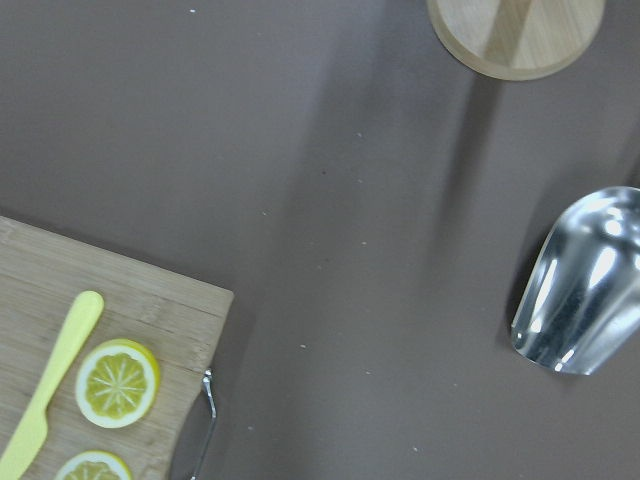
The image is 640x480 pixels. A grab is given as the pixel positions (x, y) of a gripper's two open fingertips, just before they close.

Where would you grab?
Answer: [[103, 328], [141, 433]]

